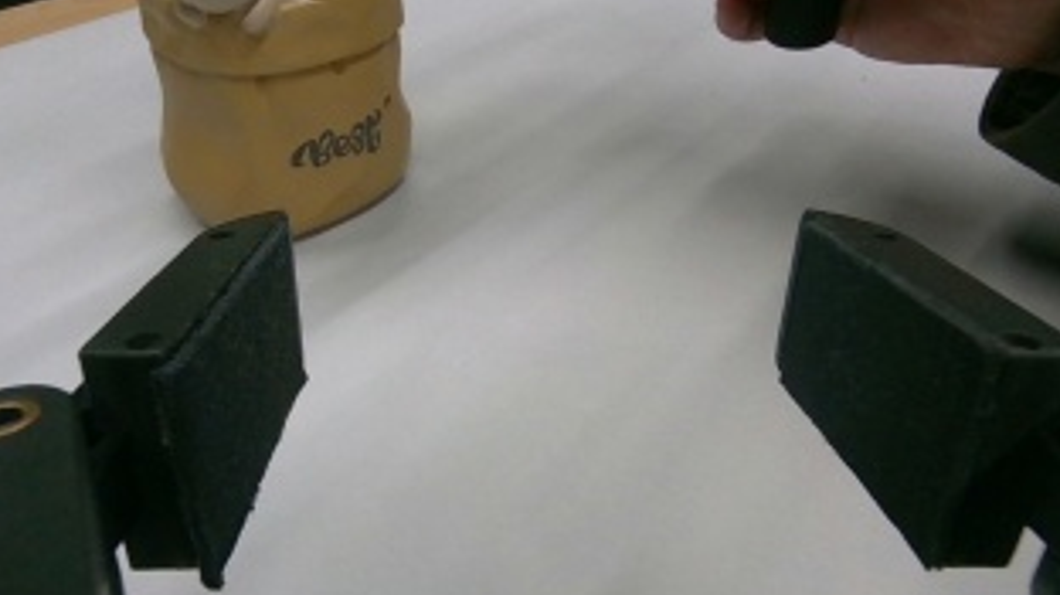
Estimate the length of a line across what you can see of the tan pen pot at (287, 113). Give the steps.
Real span ≈ 7.3 cm
Edges: (164, 100), (399, 65)
Span in pixels = sqrt((399 - 164)^2 + (100 - 65)^2) = 238 px
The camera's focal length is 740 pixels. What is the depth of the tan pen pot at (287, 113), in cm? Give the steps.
Depth = focal length * real span / span in pixels = 740 * 7.3 / 238 = 22.7 cm
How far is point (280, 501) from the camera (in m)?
0.178
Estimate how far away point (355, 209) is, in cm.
25.5
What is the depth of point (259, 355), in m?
0.096
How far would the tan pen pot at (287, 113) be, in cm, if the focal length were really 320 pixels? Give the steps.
Depth = focal length * real span / span in pixels = 320 * 7.3 / 238 = 9.8 cm
